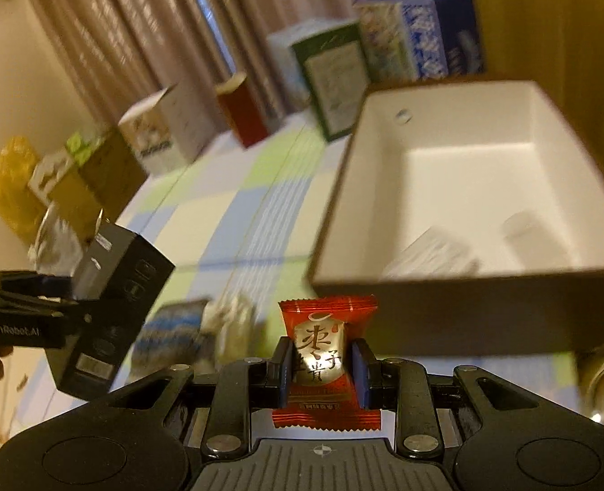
Looking through the camera, the point at column 198, row 281 is about 18.3 inches away.
The estimated distance from the point at column 65, row 253 to the point at column 311, row 361 is 55.3 inches.
From the viewpoint of this photo, the point at column 408, row 185 is 17.2 inches away.
In this image, the depth of the point at column 65, row 253 is roughly 44.6 inches.
